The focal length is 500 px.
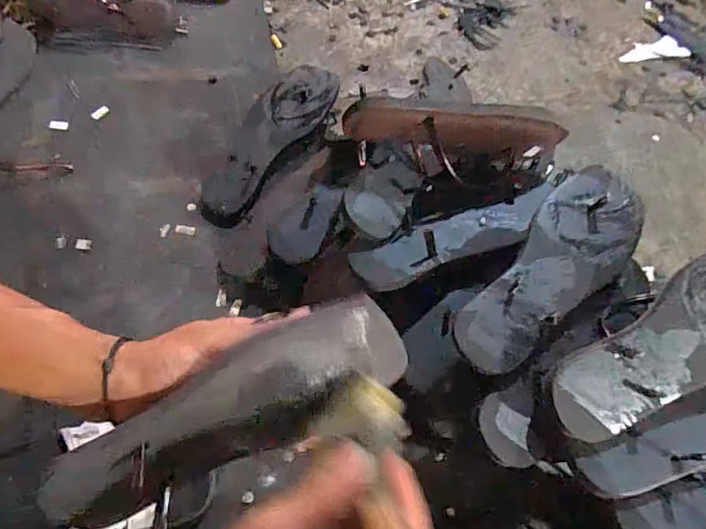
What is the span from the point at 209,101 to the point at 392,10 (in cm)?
39.3

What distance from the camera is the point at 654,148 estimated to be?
78.7cm

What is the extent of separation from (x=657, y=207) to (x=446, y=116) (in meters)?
0.411

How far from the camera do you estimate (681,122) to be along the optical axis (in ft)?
2.715

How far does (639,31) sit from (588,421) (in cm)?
85.2

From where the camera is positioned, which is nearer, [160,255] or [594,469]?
[594,469]

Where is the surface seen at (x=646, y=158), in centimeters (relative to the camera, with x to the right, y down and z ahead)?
(42.5, -15.4, 77.0)

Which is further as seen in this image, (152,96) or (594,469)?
(152,96)

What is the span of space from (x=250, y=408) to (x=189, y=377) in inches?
1.67

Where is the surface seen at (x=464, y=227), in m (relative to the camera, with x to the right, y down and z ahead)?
(0.108, -0.036, 0.505)

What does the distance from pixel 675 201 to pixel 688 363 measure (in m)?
0.412

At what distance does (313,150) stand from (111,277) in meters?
0.298

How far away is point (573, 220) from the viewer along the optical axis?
472mm

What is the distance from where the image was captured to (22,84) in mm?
646

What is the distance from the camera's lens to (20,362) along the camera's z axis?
29.1cm

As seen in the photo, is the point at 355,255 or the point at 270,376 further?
the point at 355,255

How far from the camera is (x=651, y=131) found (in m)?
0.808

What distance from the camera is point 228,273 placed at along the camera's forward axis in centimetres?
59.5

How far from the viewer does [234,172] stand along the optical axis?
2.143 ft

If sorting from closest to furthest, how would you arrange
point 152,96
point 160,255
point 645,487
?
1. point 645,487
2. point 160,255
3. point 152,96

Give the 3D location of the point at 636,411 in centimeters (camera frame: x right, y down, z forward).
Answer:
(21.0, 11.1, 39.4)

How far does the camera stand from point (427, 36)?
862 millimetres

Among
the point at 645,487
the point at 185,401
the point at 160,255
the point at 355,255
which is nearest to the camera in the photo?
the point at 185,401
